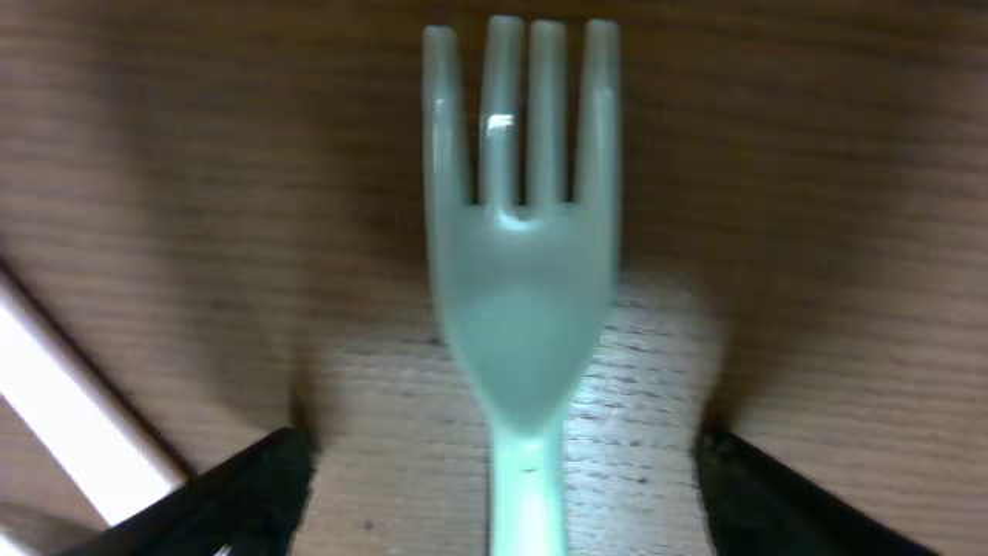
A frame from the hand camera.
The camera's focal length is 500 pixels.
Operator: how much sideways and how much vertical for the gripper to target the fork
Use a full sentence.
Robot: The sideways and vertical offset from the gripper's axis to the fork is 0.004 m right and 0.043 m up.
